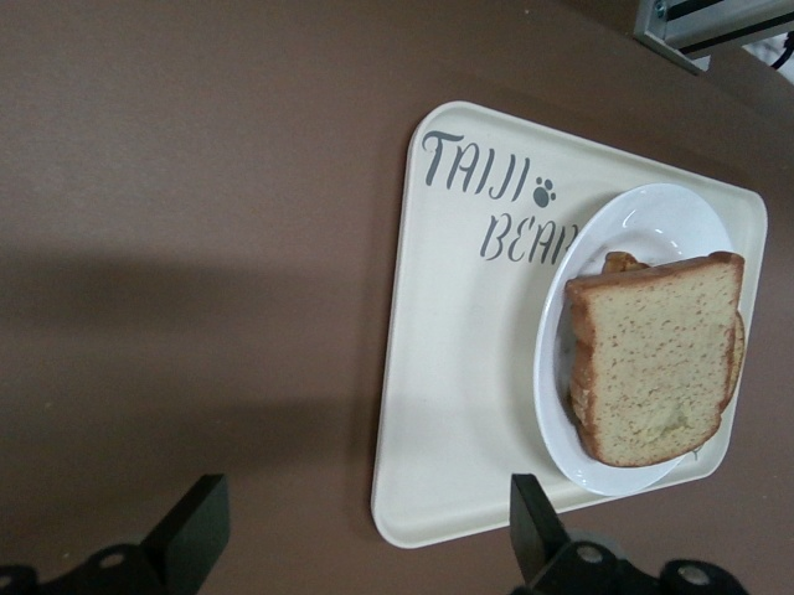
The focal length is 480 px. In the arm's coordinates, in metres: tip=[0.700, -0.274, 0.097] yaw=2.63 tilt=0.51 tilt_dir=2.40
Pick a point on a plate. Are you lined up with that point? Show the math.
Plate: pixel (645, 217)
Going straight down, the gripper lands at: (288, 390)
Offset right in the image ≈ 0.253 m
Offset up in the image ≈ 0.082 m
Image right, in the arm's axes = (cos(yaw), sin(yaw)) = (cos(2.63), sin(2.63)) = (-0.872, 0.490)
Image up, in the arm's axes = (-sin(yaw), cos(yaw)) = (-0.490, -0.872)
Move = offset right × image right + offset up × image up = 0.253 × (-0.872, 0.490) + 0.082 × (-0.490, -0.872) = (-0.261, 0.052) m
Goal = tip + move = (0.700, -0.274) + (-0.261, 0.052) = (0.439, -0.222) m
Distance to move = √((-0.261)² + 0.052²) = 0.266 m
Lined up (within 0.02 m)? 0.266 ≥ 0.02, so no
